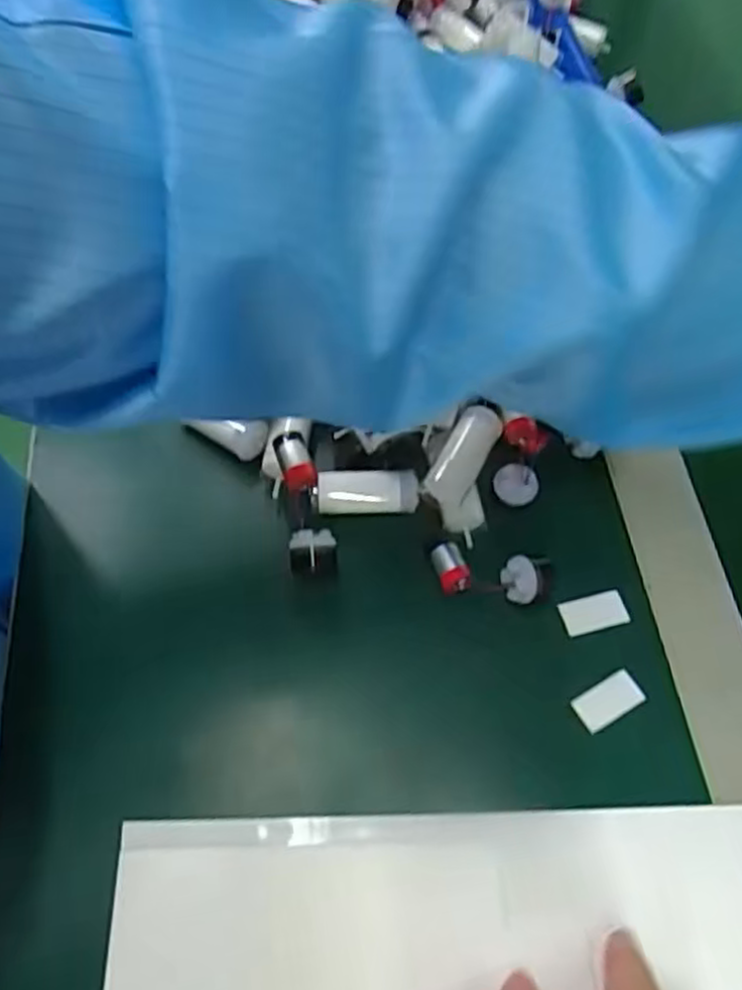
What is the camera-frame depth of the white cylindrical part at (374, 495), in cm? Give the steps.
Opposite edges: (317, 493), (418, 491)
Physical span across the view: about 5.0 cm
Span in the image = sqrt((418 - 317)^2 + (493 - 491)^2) = 101 px
Focal length: about 750 px
Distance from the camera = focal length * physical span / span in the image = 750 * 5.0 / 101 = 37.1 cm
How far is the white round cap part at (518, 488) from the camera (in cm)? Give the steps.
Opposite edges: (491, 485), (539, 485)
Physical span across the view: about 2.3 cm
Span in the image = 539 - 491 = 48 px
Distance from the camera = focal length * physical span / span in the image = 750 * 2.3 / 48 = 35.9 cm
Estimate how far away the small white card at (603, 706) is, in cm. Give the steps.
Opposite edges: (579, 720), (636, 683)
Physical span across the view: about 3.0 cm
Span in the image = sqrt((636 - 579)^2 + (720 - 683)^2) = 68 px
Distance from the camera = focal length * physical span / span in the image = 750 * 3.0 / 68 = 33.1 cm
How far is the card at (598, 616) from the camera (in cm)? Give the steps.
Opposite edges: (562, 622), (625, 605)
Physical span across the view: about 3.0 cm
Span in the image = sqrt((625 - 562)^2 + (622 - 605)^2) = 65 px
Distance from the camera = focal length * physical span / span in the image = 750 * 3.0 / 65 = 34.6 cm
